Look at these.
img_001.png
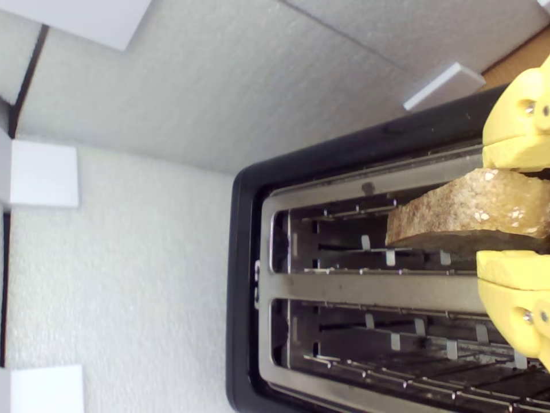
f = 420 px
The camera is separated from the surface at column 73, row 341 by 35 centimeters.
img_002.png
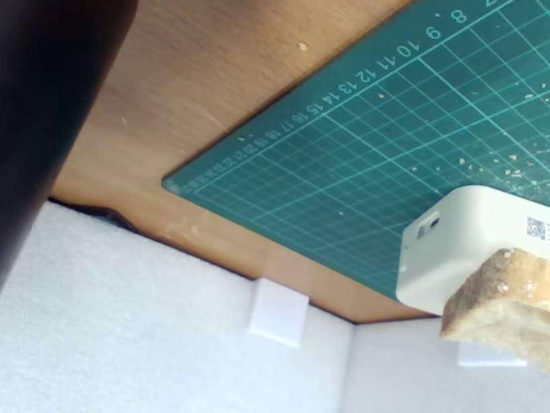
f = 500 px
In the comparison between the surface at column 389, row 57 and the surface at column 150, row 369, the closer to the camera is the surface at column 389, row 57.
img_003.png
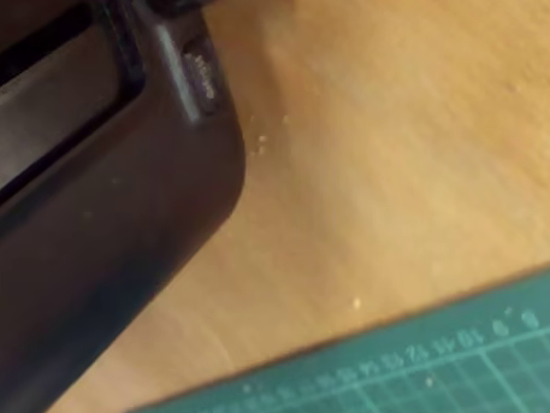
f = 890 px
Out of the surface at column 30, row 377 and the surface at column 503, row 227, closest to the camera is the surface at column 30, row 377.
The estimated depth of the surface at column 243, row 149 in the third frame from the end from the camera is 51 centimeters.
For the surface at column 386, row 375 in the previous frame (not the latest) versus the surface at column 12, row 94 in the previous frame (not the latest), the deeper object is the surface at column 386, row 375 in the previous frame (not the latest).
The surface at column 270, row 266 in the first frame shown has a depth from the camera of 37 centimeters.
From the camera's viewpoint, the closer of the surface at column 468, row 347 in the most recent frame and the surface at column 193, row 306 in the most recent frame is the surface at column 468, row 347 in the most recent frame.
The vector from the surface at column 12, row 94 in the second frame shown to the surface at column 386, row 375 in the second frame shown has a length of 56 centimeters.
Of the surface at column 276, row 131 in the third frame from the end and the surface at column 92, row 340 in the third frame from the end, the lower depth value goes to the surface at column 92, row 340 in the third frame from the end.
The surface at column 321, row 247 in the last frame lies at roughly 44 centimeters from the camera.
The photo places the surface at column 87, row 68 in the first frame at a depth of 36 centimeters.
